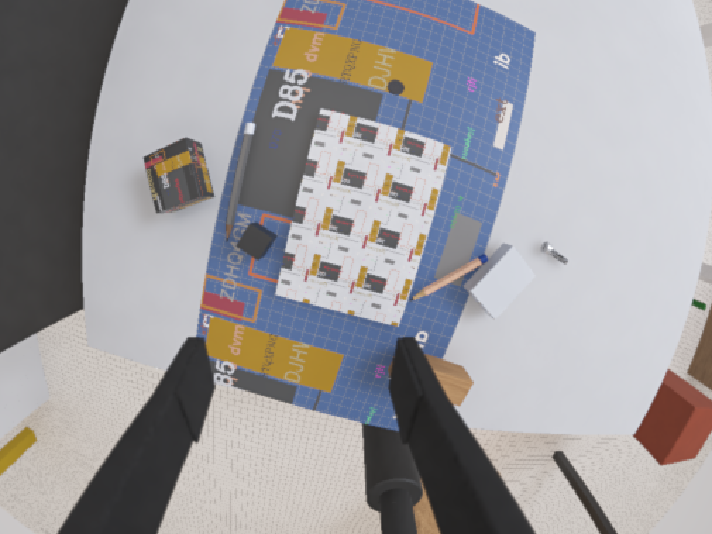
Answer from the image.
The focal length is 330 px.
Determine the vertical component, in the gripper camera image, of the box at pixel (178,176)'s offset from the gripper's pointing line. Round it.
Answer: 0.04m up
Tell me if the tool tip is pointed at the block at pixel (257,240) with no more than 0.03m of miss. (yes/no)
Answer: No
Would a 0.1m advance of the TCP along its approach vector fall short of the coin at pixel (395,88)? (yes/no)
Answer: Yes
